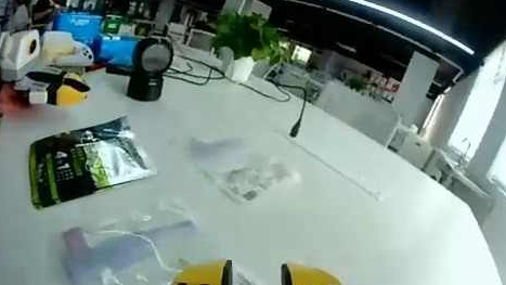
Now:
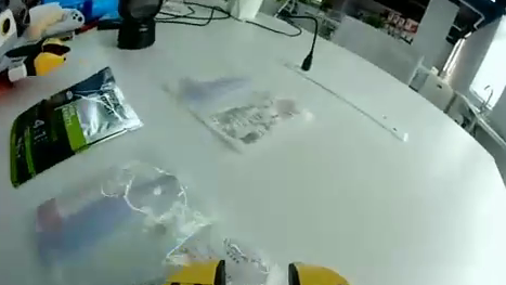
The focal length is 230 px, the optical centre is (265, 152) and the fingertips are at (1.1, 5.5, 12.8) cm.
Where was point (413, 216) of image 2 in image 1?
[389, 263]
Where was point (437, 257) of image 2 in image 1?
out of view
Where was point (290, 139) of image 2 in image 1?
[283, 197]
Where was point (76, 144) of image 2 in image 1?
[100, 183]
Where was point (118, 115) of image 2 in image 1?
[137, 164]
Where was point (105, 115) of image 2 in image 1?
[125, 162]
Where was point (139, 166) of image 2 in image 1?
[157, 210]
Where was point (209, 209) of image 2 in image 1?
[219, 253]
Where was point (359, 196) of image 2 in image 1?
[341, 246]
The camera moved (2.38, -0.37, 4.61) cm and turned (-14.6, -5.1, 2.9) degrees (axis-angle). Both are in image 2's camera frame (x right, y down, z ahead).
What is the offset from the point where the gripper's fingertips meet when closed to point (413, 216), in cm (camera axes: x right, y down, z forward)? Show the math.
In image 1: (389, 263)
Lens distortion: too large to triangulate
Estimated depth ≈ 22.3 cm
Right of the camera ≈ 17.3 cm
Down from the camera ≈ 7.5 cm
From the fingertips = (right, down, depth) − fingertips = (17.3, 7.5, 22.3) − (1.1, 5.5, 12.8) = (16.2, 2.0, 9.5) cm
Between the fingers? no
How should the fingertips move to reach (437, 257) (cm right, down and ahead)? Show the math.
In image 1: out of view, so can't triangulate
Estimated depth ≈ 18.3 cm
Right of the camera ≈ 19.1 cm
Down from the camera ≈ 11.7 cm
From the fingertips = (right, down, depth) − fingertips = (19.1, 11.7, 18.3) − (1.1, 5.5, 12.8) = (18.0, 6.2, 5.5) cm
Between the fingers? no
